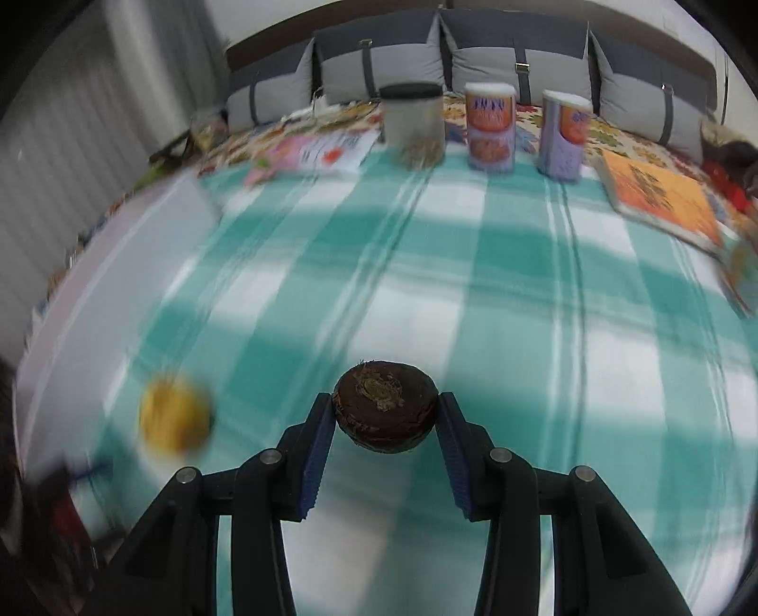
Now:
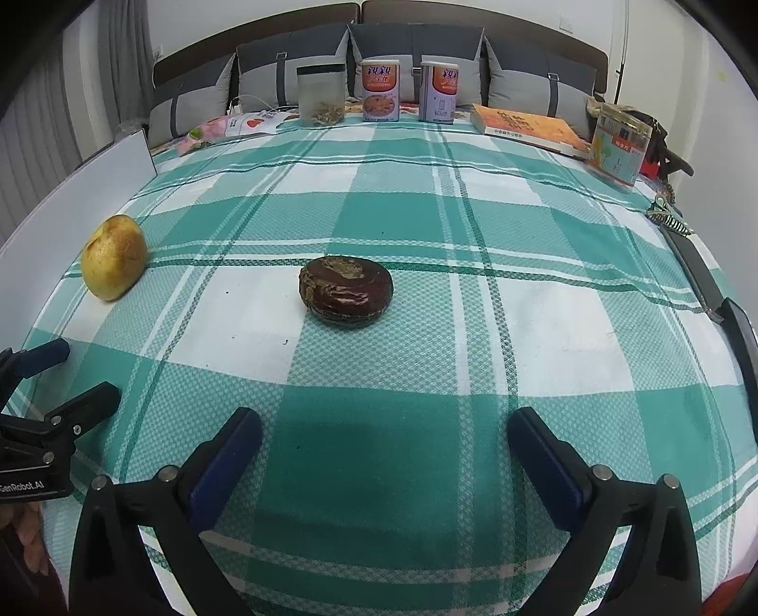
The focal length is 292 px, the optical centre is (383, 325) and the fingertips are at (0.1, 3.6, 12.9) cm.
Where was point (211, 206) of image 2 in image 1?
[272, 349]
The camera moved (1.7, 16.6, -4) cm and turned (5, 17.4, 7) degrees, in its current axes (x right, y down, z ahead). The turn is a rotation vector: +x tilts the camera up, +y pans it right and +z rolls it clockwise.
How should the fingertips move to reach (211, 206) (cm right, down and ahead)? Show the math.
Match in image 1: (272, 349)
Lens distortion: too large to triangulate
Depth by eye ≈ 23.2 cm
Right of the camera ≈ -16.9 cm
Down from the camera ≈ -11.7 cm
From the fingertips = (right, down, depth) − fingertips = (-16.9, -11.7, 23.2) − (0.1, 3.6, 12.9) = (-17.0, -15.3, 10.3) cm
Is that point where the fingertips would close? no
